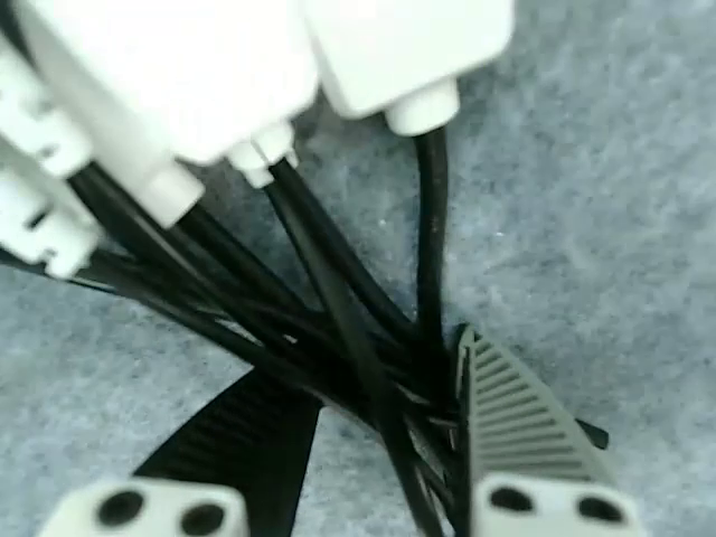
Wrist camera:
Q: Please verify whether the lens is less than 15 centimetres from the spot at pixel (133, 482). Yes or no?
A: yes
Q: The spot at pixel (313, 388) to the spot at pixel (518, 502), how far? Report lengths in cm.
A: They're about 4.7 centimetres apart.
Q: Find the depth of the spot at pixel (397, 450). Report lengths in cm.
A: Roughly 10.1 centimetres from the viewpoint.
